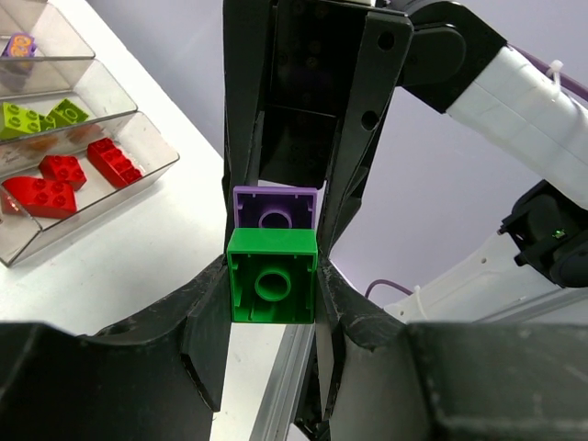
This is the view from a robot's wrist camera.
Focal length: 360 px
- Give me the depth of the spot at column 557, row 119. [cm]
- 26.7 cm
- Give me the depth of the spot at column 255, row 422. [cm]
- 42.2 cm
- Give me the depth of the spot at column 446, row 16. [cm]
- 21.8 cm
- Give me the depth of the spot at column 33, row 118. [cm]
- 37.1 cm
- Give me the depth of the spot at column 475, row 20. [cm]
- 21.9 cm
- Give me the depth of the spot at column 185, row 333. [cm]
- 7.6 cm
